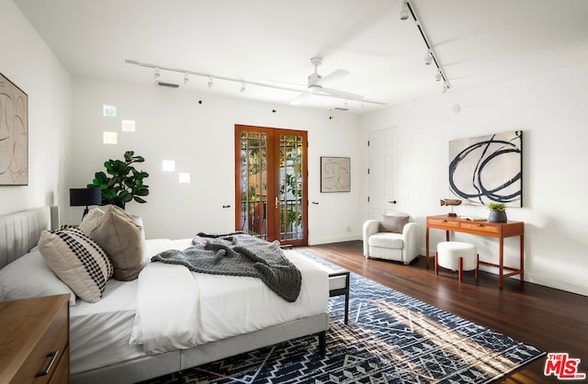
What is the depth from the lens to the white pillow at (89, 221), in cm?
232.2
